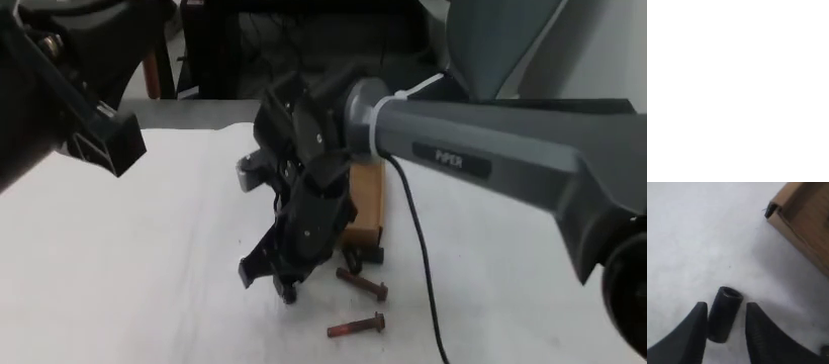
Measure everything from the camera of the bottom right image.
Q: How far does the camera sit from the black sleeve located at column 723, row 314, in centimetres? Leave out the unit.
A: 11.9
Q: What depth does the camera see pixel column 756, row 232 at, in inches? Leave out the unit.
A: 5.1
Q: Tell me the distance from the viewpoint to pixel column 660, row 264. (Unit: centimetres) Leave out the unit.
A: 13.2
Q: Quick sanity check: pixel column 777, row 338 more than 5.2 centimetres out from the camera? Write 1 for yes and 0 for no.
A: 1
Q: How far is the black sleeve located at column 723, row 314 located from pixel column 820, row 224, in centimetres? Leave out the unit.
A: 8.7
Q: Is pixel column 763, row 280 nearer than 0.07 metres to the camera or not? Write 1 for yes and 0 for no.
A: 0
